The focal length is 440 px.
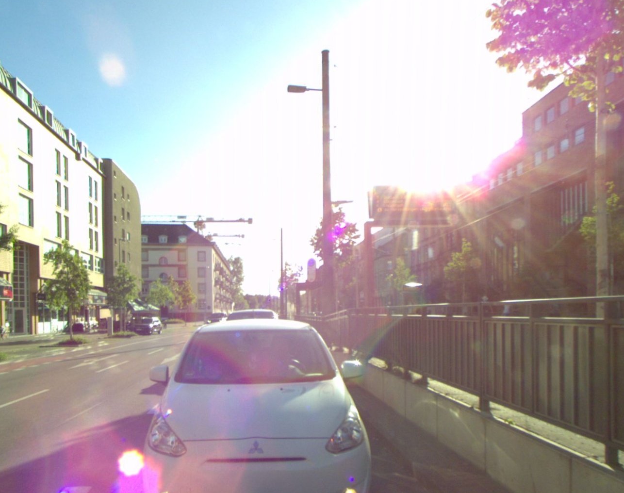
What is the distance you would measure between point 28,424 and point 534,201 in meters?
49.2

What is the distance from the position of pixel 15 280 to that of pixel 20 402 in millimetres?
31013

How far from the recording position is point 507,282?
4264 cm

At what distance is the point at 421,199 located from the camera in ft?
29.6

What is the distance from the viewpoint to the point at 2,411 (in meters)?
7.20

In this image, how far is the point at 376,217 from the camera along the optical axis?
8933 millimetres

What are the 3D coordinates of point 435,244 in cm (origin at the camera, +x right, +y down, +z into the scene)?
(1799, 22, 7127)

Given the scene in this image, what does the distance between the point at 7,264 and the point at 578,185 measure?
49.0 m

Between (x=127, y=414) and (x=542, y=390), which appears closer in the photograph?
(x=542, y=390)

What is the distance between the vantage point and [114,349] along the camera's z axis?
22.1m

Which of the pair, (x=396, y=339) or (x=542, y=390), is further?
(x=396, y=339)

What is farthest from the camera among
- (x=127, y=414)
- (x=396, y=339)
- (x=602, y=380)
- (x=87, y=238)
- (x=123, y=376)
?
(x=87, y=238)

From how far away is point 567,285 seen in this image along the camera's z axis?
155 ft

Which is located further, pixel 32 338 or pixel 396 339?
pixel 32 338

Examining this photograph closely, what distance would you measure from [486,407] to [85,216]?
153 ft

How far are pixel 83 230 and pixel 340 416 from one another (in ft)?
150

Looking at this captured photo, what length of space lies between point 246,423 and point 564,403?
208 centimetres

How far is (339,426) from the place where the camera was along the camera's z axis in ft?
9.81

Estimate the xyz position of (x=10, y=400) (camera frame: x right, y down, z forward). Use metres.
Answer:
(-6.44, 3.22, 8.27)

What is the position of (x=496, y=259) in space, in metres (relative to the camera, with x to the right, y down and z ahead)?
(21.06, 2.02, 55.62)

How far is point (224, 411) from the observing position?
3.11 metres

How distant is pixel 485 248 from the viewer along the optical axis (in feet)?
184

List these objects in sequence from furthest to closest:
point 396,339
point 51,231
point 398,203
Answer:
1. point 51,231
2. point 398,203
3. point 396,339
